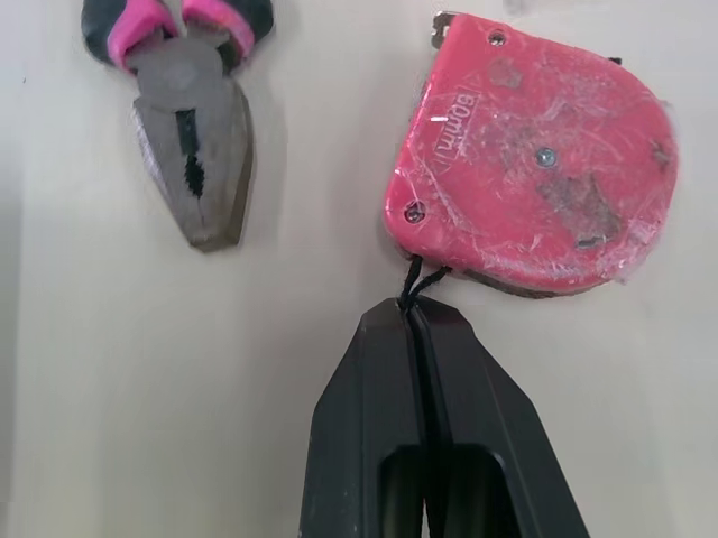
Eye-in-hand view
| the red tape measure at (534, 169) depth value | 9.6 cm. |
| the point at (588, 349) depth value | 9.8 cm. |
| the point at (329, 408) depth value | 6.4 cm. |
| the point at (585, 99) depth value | 10.0 cm. |
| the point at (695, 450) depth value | 9.4 cm. |
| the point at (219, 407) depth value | 9.7 cm. |
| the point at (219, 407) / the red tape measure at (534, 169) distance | 8.7 cm. |
